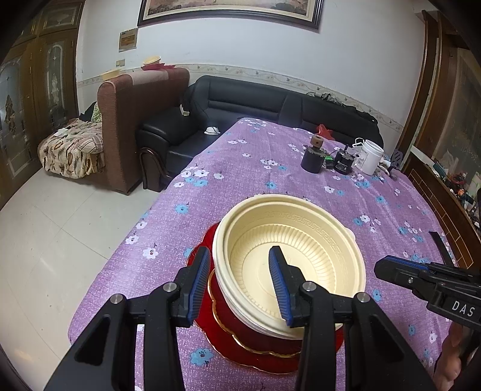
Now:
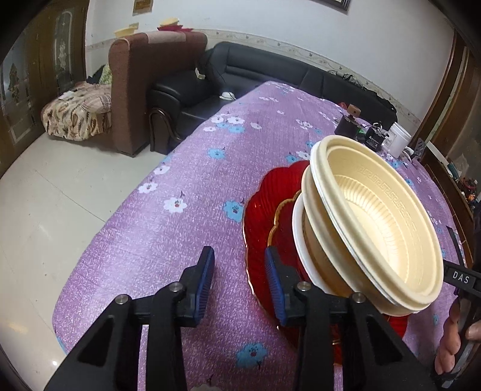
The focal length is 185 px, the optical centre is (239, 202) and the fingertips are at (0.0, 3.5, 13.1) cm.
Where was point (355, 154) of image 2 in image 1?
[279, 204]
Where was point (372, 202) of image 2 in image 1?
[305, 241]
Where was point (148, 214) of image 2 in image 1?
[132, 260]
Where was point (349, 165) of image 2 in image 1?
[276, 214]
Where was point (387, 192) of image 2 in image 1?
[317, 231]
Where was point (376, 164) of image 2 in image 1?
[304, 208]
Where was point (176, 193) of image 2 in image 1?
[151, 244]
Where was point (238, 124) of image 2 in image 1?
[203, 177]
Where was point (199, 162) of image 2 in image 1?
[168, 218]
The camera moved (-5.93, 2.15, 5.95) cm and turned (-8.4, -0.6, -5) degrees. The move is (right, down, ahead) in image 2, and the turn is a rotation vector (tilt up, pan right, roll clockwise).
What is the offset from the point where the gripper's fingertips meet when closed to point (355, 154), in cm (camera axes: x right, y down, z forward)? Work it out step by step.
Same point in image 1: (279, 204)
Lens distortion: too large to triangulate
Depth ≈ 13.8 cm
Right of the camera ≈ 10.4 cm
Down from the camera ≈ -4.3 cm
Offset = (right, down, depth) − fingertips = (10.4, -4.3, 13.8) − (0.0, 3.5, 13.1) = (10.4, -7.8, 0.7) cm
Is that point where the fingertips would close? no
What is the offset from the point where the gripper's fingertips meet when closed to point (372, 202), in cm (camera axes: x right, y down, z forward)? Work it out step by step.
Same point in image 1: (305, 241)
Lens distortion: too large to triangulate
Depth ≈ 15.2 cm
Right of the camera ≈ 13.5 cm
Down from the camera ≈ 0.0 cm
Offset = (right, down, depth) − fingertips = (13.5, 0.0, 15.2) − (0.0, 3.5, 13.1) = (13.5, -3.5, 2.1) cm
Is that point where the fingertips would close? no
